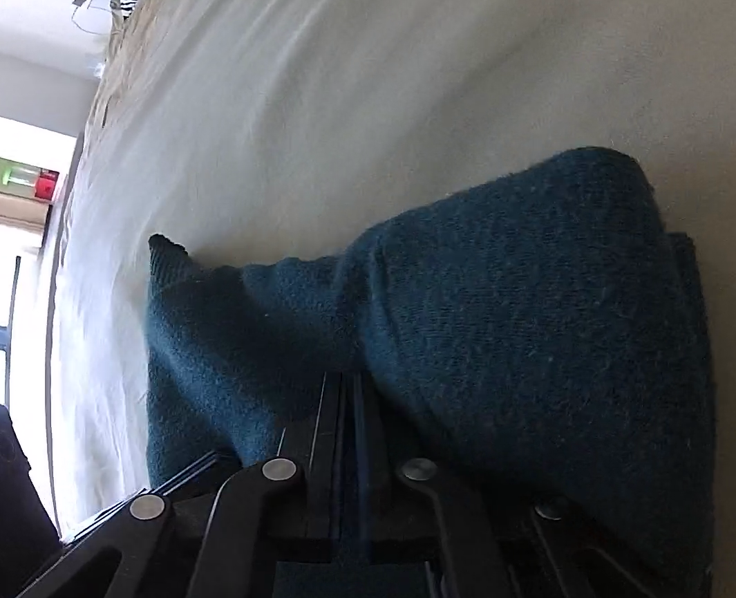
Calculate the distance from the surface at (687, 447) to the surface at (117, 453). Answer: 45.2 centimetres
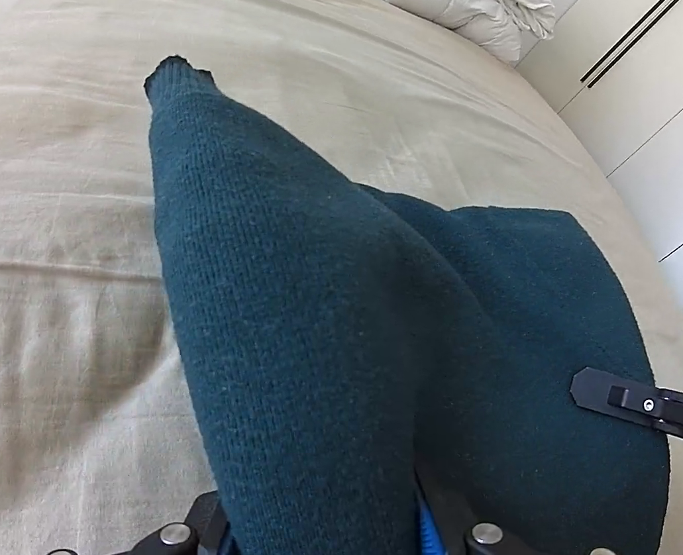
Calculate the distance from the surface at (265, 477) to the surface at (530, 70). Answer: 273.7 centimetres
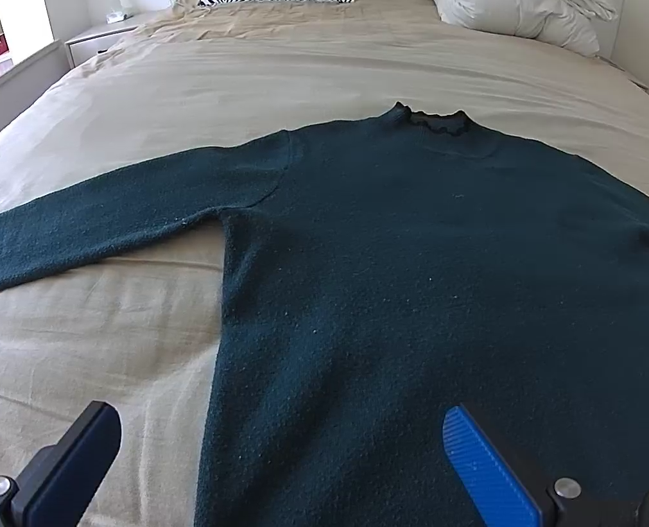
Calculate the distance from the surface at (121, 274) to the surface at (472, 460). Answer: 29.1 centimetres
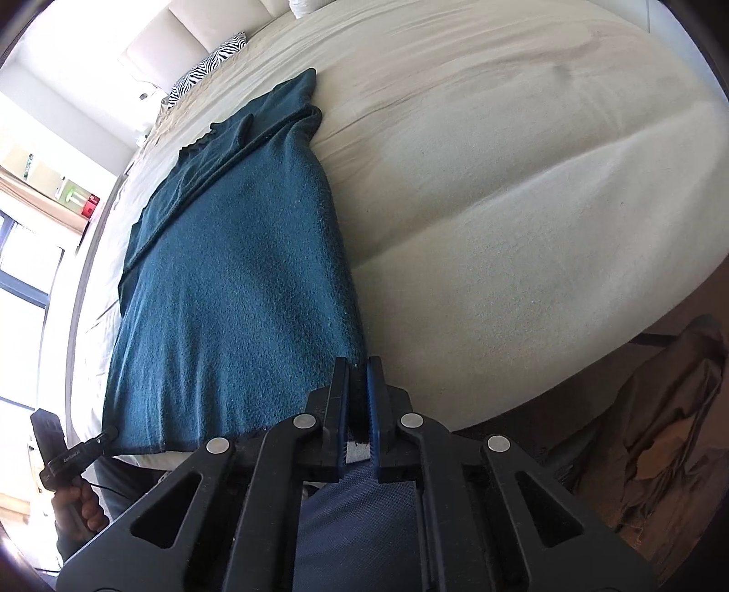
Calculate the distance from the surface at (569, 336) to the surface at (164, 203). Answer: 61.3 centimetres
